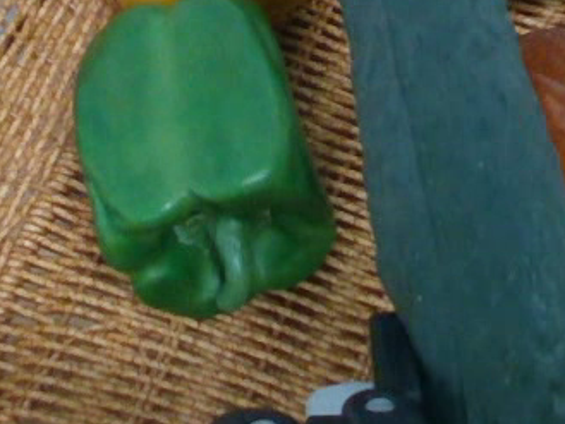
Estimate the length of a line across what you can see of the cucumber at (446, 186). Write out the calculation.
Physical size ~ 3.2 cm
Opposite edges: (370, 202), (557, 163)
Size in pixels = sqrt((557 - 370)**2 + (202 - 163)**2) = 191 px
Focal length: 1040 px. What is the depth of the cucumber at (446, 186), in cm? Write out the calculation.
Distance = focal length * physical size / size in pixels = 1040 * 3.2 / 191 = 17.4 cm
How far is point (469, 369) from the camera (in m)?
0.160
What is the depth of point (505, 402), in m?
0.157
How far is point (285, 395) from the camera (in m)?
0.308
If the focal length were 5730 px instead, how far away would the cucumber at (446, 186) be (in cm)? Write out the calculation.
Distance = focal length * physical size / size in pixels = 5730 * 3.2 / 191 = 96.0 cm
